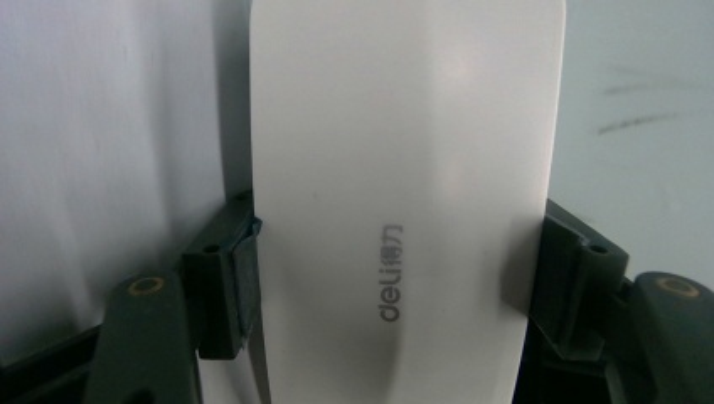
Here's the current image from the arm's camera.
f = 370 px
How far is the spot at (561, 216) from me, looking through this camera?

~8.3 cm.

How far does the camera sit from the white eraser located at (404, 184)?

~8.2 cm.

Give me the depth of the spot at (270, 344).

~9.2 cm.

